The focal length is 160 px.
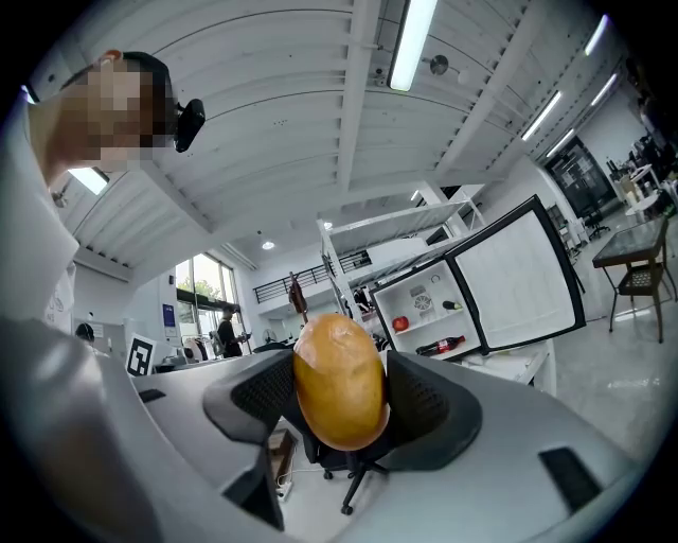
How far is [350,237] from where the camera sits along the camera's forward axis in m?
1.51

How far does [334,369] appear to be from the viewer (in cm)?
9.0

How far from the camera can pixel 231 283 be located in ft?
18.87

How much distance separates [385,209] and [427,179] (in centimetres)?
333.0

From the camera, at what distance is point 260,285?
21.237ft

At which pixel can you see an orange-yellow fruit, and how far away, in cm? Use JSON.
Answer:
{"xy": [339, 383], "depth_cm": 8.7}

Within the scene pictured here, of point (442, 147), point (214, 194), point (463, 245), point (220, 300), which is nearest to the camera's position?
point (463, 245)

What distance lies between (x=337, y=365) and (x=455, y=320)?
0.92 m

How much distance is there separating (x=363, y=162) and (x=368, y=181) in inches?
12.13

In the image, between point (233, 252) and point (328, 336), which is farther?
point (233, 252)

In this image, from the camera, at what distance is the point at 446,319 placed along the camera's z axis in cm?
75.8

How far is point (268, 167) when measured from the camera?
148.6 centimetres

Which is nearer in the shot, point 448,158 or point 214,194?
point 214,194

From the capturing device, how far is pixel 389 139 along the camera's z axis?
163.8cm

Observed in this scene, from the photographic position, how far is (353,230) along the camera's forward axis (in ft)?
4.58

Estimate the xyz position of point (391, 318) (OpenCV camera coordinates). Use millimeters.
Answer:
(277, 255, 815)

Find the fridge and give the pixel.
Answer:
(440, 313)

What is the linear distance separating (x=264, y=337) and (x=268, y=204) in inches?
200.43

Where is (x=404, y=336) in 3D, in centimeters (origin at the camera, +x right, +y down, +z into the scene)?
(36.1, 36.7, 82.5)
